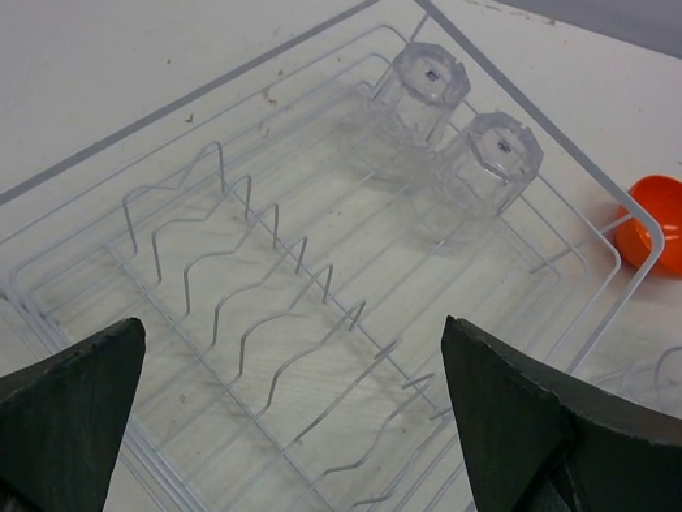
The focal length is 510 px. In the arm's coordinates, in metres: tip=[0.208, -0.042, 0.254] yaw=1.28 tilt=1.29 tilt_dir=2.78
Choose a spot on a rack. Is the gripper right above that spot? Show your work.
Rack: pixel (292, 438)
Where the gripper would land: (215, 447)
Gap right in the picture ~ 0.056 m
Gap up in the picture ~ 0.008 m
Picture right, in the arm's axes = (cos(yaw), sin(yaw)) = (cos(1.28), sin(1.28)) = (0.287, 0.958)
Picture up, in the arm's axes = (-sin(yaw), cos(yaw)) = (-0.958, 0.287)
Move = gap right * picture right + gap up * picture up = 0.056 * (0.287, 0.958) + 0.008 * (-0.958, 0.287) = (0.008, 0.056) m
Goal = tip + move = (0.208, -0.042) + (0.008, 0.056) = (0.216, 0.014) m
Length of the move = sqrt(0.008**2 + 0.056**2) = 0.057 m
Lined up (within 0.02 m)? 0.057 >= 0.02, so no
